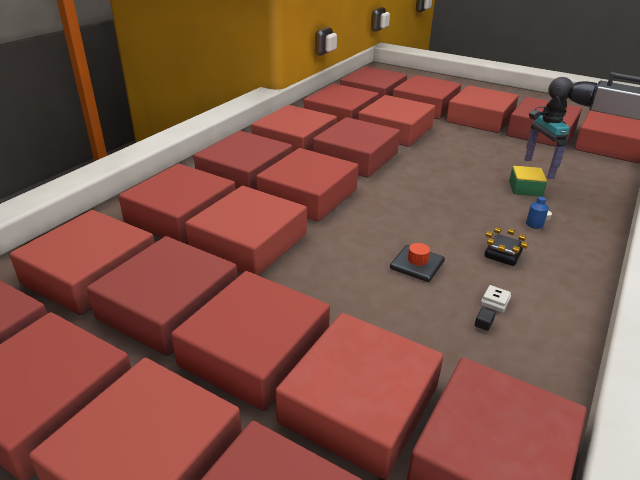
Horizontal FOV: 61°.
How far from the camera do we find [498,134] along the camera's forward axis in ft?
7.530

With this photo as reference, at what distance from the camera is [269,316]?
3.833 feet

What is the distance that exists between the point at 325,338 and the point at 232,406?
0.798 feet

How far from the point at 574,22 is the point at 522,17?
0.428m

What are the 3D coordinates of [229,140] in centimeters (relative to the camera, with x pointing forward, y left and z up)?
(194.0, 32.5, 35.8)

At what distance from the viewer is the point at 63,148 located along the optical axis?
3.567m

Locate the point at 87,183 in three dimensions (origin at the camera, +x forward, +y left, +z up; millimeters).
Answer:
(1674, 721, 175)

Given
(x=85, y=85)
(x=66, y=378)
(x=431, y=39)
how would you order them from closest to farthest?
(x=66, y=378)
(x=85, y=85)
(x=431, y=39)

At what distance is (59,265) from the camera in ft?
4.278

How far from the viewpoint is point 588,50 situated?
458.0 cm

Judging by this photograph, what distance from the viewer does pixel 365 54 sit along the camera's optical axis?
304.4 cm

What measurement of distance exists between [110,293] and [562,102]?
143.2 cm

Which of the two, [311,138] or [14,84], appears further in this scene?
[14,84]

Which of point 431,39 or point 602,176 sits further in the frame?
point 431,39

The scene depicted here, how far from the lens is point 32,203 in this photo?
1564 mm

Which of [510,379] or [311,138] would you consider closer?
[510,379]

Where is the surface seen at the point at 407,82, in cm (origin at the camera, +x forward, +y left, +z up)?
(253.8, -41.2, 74.1)

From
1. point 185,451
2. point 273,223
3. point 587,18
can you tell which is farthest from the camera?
point 587,18

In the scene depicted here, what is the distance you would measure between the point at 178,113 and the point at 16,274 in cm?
163.6

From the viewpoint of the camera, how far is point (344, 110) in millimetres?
2245

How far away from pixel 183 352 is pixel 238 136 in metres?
1.042

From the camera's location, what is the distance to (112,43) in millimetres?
3648

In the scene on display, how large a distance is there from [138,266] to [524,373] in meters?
0.924
